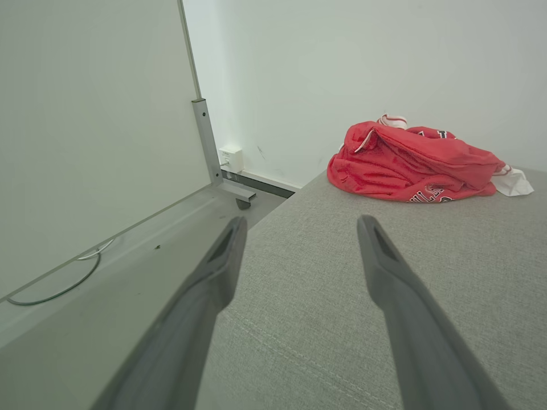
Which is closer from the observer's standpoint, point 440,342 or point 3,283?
point 440,342

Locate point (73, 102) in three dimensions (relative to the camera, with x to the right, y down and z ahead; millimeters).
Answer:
(-451, -232, 661)

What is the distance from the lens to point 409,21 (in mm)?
595

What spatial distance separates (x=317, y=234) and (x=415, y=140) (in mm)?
186

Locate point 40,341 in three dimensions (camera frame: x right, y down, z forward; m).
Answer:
(-0.527, 0.310, 0.634)

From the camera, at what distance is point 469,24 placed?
0.530 metres

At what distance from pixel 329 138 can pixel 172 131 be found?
475mm

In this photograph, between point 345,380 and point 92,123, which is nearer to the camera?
point 345,380

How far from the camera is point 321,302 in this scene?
26.5cm

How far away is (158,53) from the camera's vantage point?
2.552 feet

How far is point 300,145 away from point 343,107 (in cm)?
19.6

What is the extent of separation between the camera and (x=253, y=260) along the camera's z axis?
0.333 m

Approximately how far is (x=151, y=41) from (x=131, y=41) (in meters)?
0.053

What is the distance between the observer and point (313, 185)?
46.9 centimetres

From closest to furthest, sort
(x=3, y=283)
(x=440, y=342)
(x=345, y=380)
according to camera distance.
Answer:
(x=440, y=342) → (x=345, y=380) → (x=3, y=283)

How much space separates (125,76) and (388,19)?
25.62 inches

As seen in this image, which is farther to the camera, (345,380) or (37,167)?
(37,167)

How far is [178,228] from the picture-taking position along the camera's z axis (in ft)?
3.197

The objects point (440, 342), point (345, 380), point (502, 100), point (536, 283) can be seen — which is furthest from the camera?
point (502, 100)

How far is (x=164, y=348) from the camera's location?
0.197 feet

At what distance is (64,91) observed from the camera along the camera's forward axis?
643mm

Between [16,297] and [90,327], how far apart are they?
27.9cm

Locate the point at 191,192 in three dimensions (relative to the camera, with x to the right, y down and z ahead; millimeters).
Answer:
(-277, -41, 980)
